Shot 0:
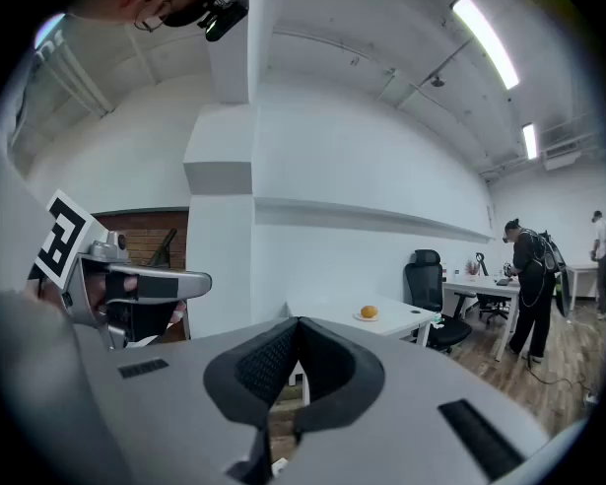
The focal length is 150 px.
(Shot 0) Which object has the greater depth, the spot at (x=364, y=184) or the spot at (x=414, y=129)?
the spot at (x=414, y=129)

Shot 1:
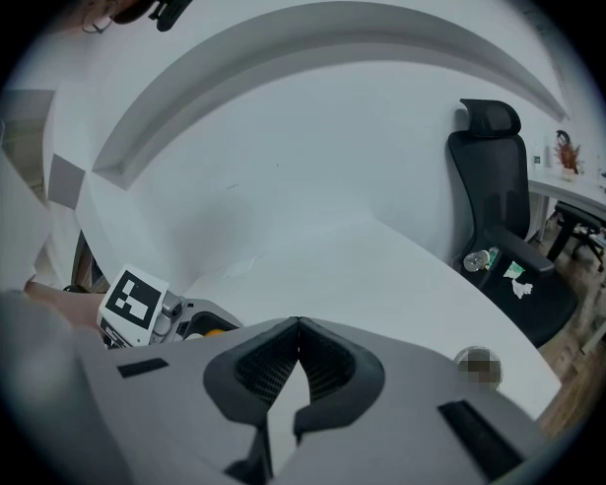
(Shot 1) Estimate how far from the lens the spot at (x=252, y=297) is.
356 millimetres

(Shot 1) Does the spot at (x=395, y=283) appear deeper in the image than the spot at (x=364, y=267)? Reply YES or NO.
NO

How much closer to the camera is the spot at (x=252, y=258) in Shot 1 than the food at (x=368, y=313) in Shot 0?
149 millimetres

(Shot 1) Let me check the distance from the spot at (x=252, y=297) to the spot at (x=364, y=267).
283 millimetres

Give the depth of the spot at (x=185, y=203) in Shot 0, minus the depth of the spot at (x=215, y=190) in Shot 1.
393 millimetres

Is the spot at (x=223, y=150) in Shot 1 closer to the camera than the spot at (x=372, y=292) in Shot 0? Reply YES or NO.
YES

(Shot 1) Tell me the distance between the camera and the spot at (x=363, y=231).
466 millimetres

